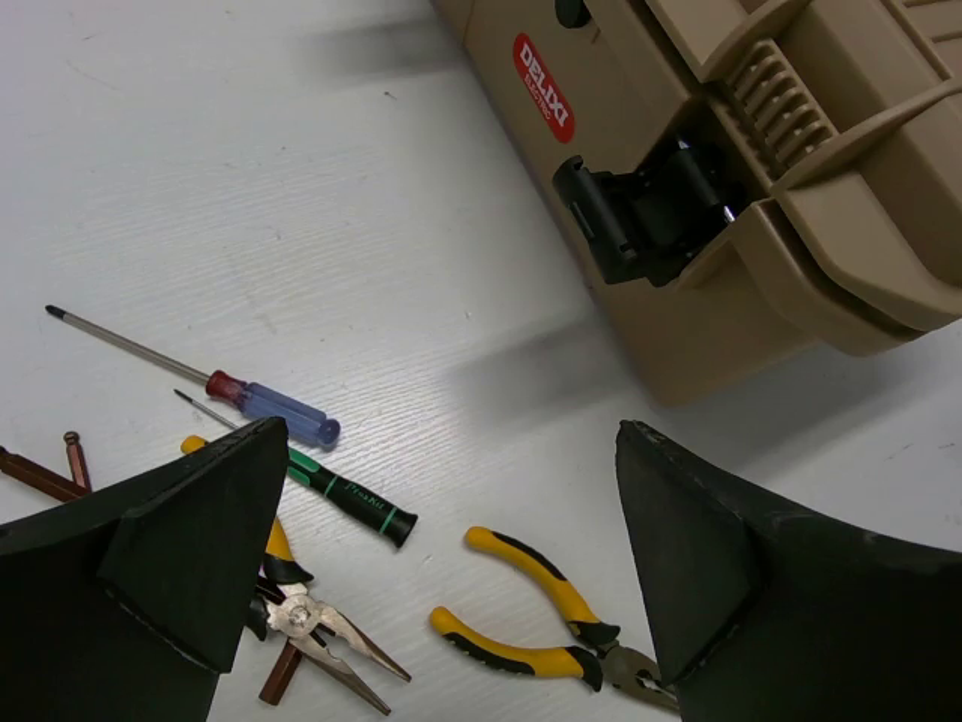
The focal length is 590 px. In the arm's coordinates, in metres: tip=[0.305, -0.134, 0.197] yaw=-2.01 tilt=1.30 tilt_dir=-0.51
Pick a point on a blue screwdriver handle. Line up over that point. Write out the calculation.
Blue screwdriver handle: at (259, 402)
Where the gripper would land: (380, 529)
Error right in the picture ~ -0.069 m
Error up in the picture ~ 0.064 m
Picture right, in the arm's axes = (cos(yaw), sin(yaw)) = (cos(-2.01), sin(-2.01)) = (-0.425, -0.905)
Picture up, in the arm's axes = (-sin(yaw), cos(yaw)) = (0.905, -0.425)
Move = error right * picture right + error up * picture up = -0.069 * (-0.425, -0.905) + 0.064 * (0.905, -0.425) = (0.087, 0.035) m
Target = tip + move = (0.305, -0.134) + (0.087, 0.035) = (0.392, -0.099) m
Distance to move = sqrt(0.087**2 + 0.035**2) = 0.094 m
Already lined up (within 0.02 m)? 0.094 >= 0.02, so no
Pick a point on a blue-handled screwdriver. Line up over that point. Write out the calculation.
Blue-handled screwdriver: at (308, 424)
Where the gripper would land: (380, 529)
Error right in the picture ~ -0.041 m
Error up in the picture ~ 0.052 m
Picture right, in the arm's axes = (cos(yaw), sin(yaw)) = (cos(-2.01), sin(-2.01)) = (-0.425, -0.905)
Picture up, in the arm's axes = (-sin(yaw), cos(yaw)) = (0.905, -0.425)
Move = error right * picture right + error up * picture up = -0.041 * (-0.425, -0.905) + 0.052 * (0.905, -0.425) = (0.064, 0.015) m
Target = tip + move = (0.305, -0.134) + (0.064, 0.015) = (0.369, -0.119) m
Distance to move = sqrt(0.064**2 + 0.015**2) = 0.066 m
Already lined up (within 0.02 m)? 0.066 >= 0.02, so no
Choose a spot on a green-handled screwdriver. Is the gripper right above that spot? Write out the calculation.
Green-handled screwdriver: at (355, 500)
Where the gripper would land: (380, 529)
Error right in the picture ~ -0.014 m
Error up in the picture ~ 0.014 m
Picture right, in the arm's axes = (cos(yaw), sin(yaw)) = (cos(-2.01), sin(-2.01)) = (-0.425, -0.905)
Picture up, in the arm's axes = (-sin(yaw), cos(yaw)) = (0.905, -0.425)
Move = error right * picture right + error up * picture up = -0.014 * (-0.425, -0.905) + 0.014 * (0.905, -0.425) = (0.019, 0.007) m
Target = tip + move = (0.305, -0.134) + (0.019, 0.007) = (0.324, -0.127) m
Distance to move = sqrt(0.019**2 + 0.007**2) = 0.02025 m
Lined up (within 0.02 m)? 0.02025 >= 0.02, so no
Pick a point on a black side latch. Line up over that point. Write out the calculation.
Black side latch: at (647, 221)
Where the gripper would land: (380, 529)
Error right in the picture ~ 0.092 m
Error up in the picture ~ 0.112 m
Picture right, in the arm's axes = (cos(yaw), sin(yaw)) = (cos(-2.01), sin(-2.01)) = (-0.425, -0.905)
Picture up, in the arm's axes = (-sin(yaw), cos(yaw)) = (0.905, -0.425)
Move = error right * picture right + error up * picture up = 0.092 * (-0.425, -0.905) + 0.112 * (0.905, -0.425) = (0.062, -0.131) m
Target = tip + move = (0.305, -0.134) + (0.062, -0.131) = (0.367, -0.265) m
Distance to move = sqrt(0.062**2 + (-0.131)**2) = 0.145 m
Already lined up (within 0.02 m)? 0.145 >= 0.02, so no
